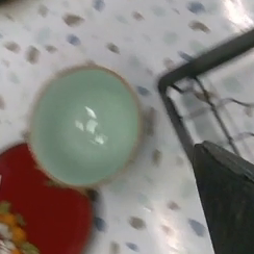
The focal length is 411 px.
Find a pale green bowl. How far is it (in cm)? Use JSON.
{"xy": [85, 125], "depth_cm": 44.1}
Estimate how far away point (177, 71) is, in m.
0.370
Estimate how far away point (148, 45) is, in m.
0.449
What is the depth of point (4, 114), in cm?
51.9
